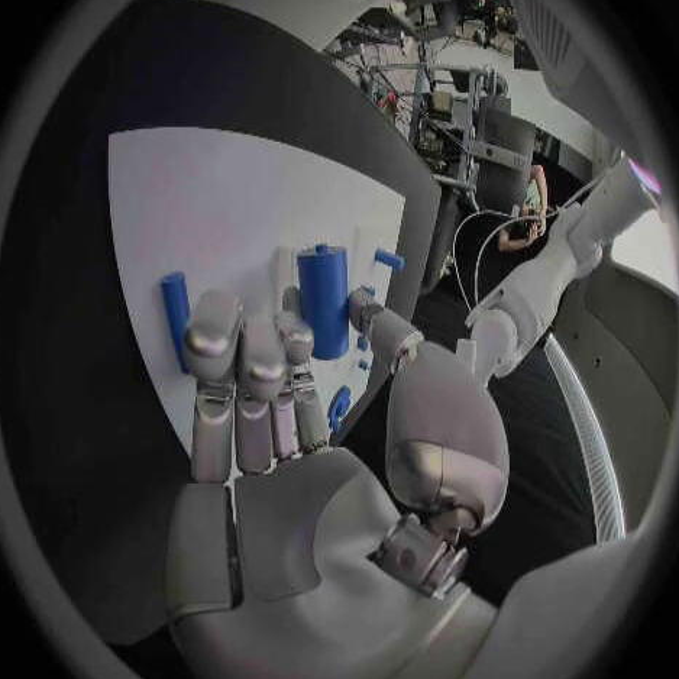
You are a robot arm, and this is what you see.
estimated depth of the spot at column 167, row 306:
8.1 centimetres
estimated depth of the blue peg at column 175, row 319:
8.5 centimetres
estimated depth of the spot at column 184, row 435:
12.5 centimetres
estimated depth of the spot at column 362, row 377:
45.4 centimetres
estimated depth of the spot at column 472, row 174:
87.6 centimetres
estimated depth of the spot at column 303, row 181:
14.1 centimetres
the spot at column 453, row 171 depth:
101.8 centimetres
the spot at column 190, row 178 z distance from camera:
7.6 centimetres
